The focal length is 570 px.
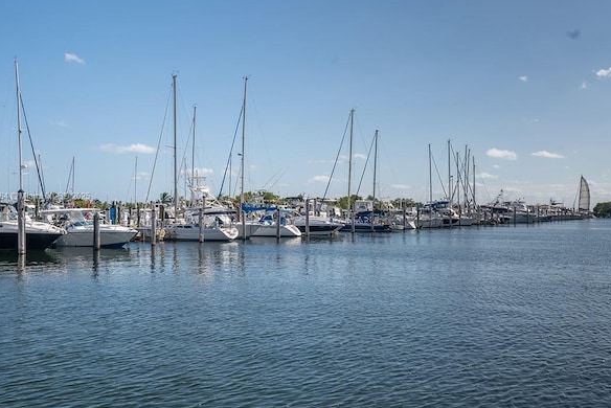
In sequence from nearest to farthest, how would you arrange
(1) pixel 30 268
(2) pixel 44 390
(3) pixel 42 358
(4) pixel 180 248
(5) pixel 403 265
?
(2) pixel 44 390, (3) pixel 42 358, (1) pixel 30 268, (5) pixel 403 265, (4) pixel 180 248

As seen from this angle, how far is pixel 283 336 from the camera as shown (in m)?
23.4

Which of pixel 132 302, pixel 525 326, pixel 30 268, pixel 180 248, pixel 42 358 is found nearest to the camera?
pixel 42 358

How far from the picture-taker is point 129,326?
24.7 meters

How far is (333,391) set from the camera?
55.4 feet

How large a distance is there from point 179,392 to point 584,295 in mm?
27721

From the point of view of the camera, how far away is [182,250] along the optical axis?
210ft

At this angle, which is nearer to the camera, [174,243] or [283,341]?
[283,341]

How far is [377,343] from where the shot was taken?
22.5 metres

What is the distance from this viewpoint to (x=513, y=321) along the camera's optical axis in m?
26.8

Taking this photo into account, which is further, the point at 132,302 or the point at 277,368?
the point at 132,302

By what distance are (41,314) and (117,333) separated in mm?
5870

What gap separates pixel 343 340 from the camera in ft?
75.1

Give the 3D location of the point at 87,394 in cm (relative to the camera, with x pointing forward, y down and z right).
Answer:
(1628, 541, -618)

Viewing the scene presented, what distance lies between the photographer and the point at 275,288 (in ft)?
122

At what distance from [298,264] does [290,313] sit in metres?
24.4

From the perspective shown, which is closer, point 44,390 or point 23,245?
point 44,390

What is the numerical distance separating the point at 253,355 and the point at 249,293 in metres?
14.2

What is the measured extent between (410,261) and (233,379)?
136 feet

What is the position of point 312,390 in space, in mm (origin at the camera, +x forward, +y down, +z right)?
(16960, 5488, 198)

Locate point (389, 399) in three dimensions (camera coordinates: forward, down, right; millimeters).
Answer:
(16363, 5521, 2381)

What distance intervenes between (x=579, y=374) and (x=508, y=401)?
13.0 ft

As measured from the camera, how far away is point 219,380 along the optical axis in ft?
58.2
